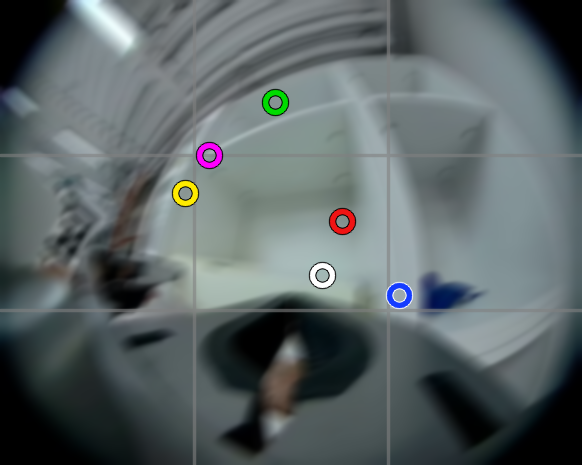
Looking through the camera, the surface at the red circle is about 0.357m away.
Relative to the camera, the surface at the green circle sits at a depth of 0.394m.
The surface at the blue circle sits 0.080m from the camera.
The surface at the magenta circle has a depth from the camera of 0.290m.
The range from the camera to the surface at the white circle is 0.337m.
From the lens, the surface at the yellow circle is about 0.294m away.
